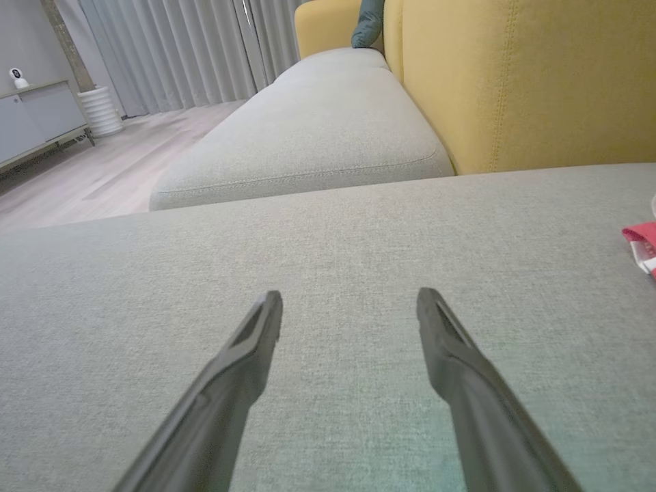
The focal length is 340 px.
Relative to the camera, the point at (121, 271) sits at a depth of 29.4 cm.
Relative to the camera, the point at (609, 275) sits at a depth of 19.6 cm.
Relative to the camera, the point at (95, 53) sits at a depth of 341.4 cm.
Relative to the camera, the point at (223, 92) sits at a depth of 361.6 cm.
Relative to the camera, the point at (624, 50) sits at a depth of 38.7 cm.
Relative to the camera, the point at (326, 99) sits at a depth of 89.6 cm.
